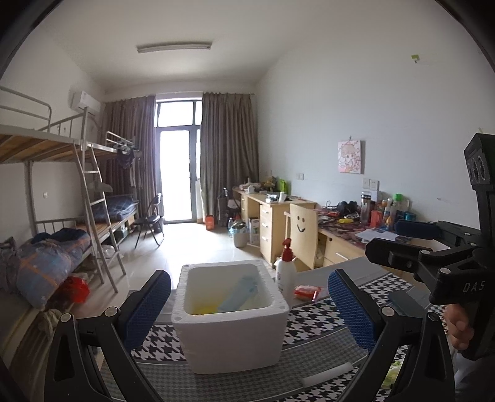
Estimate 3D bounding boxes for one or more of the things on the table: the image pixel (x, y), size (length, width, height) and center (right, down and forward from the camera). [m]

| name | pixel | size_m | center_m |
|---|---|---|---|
| white foam box | [251, 337] | [0.167, 0.165, 0.161] | [-0.037, 0.224, 0.309] |

